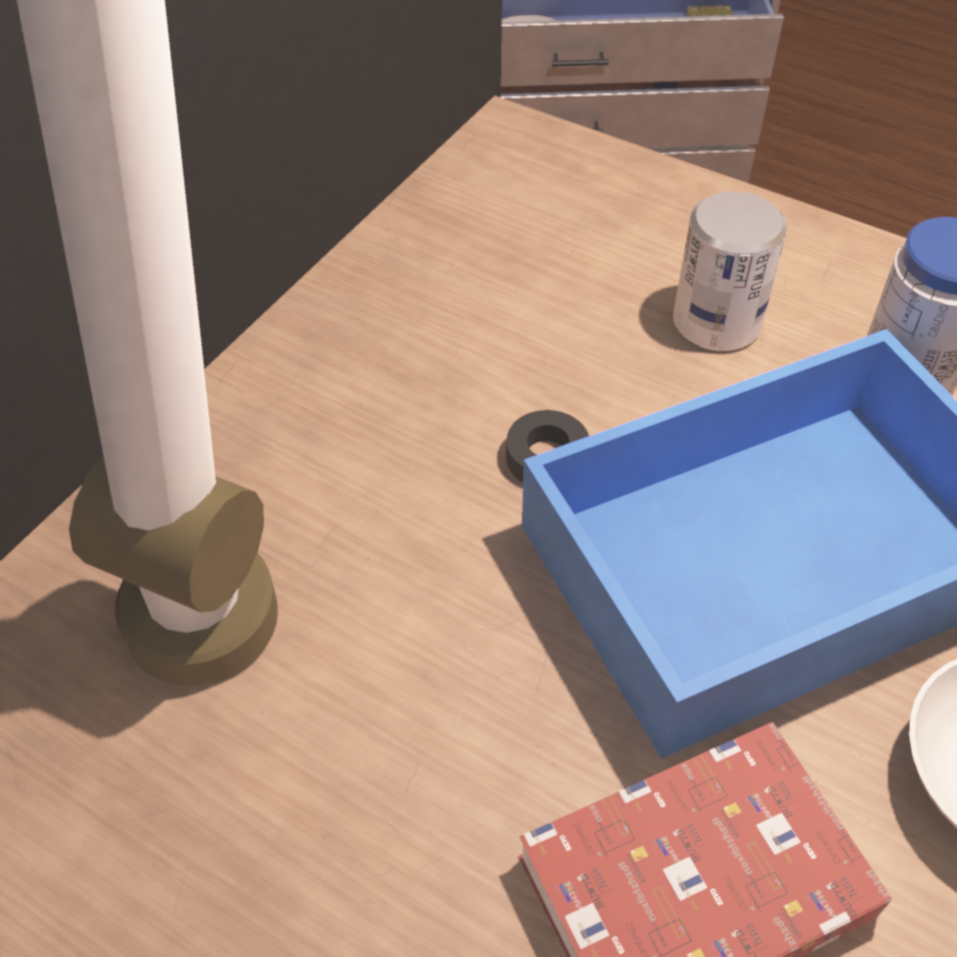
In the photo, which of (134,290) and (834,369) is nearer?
(134,290)

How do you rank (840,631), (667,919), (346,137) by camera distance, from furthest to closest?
(346,137), (840,631), (667,919)

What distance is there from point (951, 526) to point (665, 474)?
0.681 ft

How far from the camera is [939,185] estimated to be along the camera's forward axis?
2.507 m

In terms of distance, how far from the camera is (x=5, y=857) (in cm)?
68.1

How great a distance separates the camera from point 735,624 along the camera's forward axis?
0.777 m

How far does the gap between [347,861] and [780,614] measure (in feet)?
1.081

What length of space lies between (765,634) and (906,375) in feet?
0.735

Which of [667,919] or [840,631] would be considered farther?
[840,631]

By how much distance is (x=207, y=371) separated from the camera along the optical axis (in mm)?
932

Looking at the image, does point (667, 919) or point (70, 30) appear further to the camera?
point (667, 919)

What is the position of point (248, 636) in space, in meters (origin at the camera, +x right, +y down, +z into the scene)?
(-0.148, 0.102, 0.739)

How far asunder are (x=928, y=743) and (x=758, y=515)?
0.200 m

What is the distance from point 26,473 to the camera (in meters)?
0.800

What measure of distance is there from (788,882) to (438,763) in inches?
8.57

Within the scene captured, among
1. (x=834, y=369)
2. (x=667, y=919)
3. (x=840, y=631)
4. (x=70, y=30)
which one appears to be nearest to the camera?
(x=70, y=30)

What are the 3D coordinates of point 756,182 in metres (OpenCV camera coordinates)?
(0.609, -0.649, 2.515)

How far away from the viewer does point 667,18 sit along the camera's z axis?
83.76 inches

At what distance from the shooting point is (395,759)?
720 mm

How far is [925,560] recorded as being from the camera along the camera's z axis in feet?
2.658

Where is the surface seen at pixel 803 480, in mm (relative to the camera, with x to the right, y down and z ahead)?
(242, 2, 855)

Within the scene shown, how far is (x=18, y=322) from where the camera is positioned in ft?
2.413

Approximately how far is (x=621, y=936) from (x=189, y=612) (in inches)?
12.70
